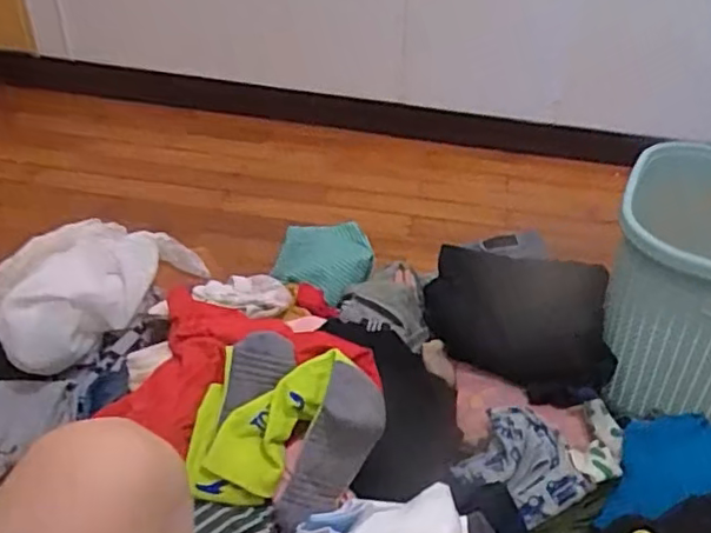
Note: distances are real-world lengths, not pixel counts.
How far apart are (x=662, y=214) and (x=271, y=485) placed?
2.817 feet

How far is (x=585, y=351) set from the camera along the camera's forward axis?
3.439ft

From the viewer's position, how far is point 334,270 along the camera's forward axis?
1.295 m

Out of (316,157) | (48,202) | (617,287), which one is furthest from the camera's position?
(316,157)

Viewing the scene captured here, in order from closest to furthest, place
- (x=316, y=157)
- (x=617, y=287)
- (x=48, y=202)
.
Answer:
1. (x=617, y=287)
2. (x=48, y=202)
3. (x=316, y=157)

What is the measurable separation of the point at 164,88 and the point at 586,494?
5.436 ft

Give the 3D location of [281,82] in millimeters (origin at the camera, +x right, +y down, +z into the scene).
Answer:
(-194, -500, 1933)

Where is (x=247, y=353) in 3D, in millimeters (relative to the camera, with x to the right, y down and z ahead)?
(-126, 105, 839)

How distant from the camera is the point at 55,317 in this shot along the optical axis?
1.026 metres

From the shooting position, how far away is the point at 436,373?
3.554ft

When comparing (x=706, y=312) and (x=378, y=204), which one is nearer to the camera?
(x=706, y=312)

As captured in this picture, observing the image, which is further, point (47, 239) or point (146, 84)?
point (146, 84)

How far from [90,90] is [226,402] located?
1.507m

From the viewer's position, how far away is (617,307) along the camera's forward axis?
996 mm

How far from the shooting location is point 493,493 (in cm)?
86.7

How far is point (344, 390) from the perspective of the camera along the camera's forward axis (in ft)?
2.635

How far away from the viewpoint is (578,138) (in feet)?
6.257

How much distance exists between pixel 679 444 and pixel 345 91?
4.465 ft

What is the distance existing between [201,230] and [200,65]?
61.6 cm

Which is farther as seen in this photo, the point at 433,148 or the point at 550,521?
the point at 433,148

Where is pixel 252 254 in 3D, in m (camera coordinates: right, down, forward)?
(-0.224, -0.025, 1.574)

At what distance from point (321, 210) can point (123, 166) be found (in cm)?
51.2

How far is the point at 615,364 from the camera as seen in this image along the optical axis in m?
1.014
